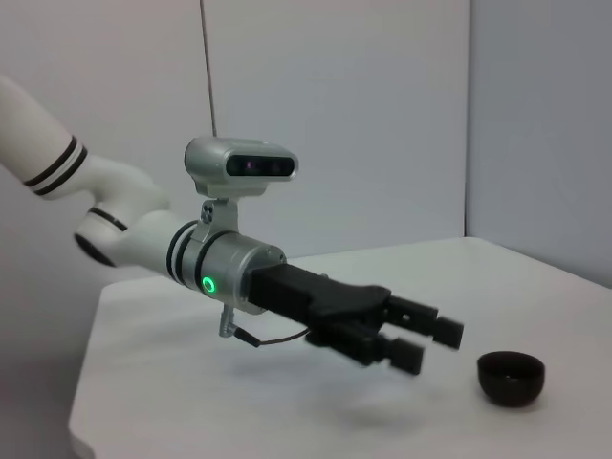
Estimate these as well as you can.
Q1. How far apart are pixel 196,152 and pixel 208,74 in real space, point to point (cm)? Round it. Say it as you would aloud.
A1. Thirty-eight centimetres

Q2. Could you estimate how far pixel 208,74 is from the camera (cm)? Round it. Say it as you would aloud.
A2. Eighty centimetres

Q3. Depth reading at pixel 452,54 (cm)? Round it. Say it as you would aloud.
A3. Eighty-eight centimetres

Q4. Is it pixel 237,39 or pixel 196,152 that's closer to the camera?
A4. Pixel 196,152

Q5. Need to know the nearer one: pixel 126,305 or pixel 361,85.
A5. Pixel 126,305

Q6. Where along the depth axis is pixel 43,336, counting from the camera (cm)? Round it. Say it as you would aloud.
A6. Eighty centimetres

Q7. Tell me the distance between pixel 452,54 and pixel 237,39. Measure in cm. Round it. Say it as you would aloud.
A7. Thirty-three centimetres

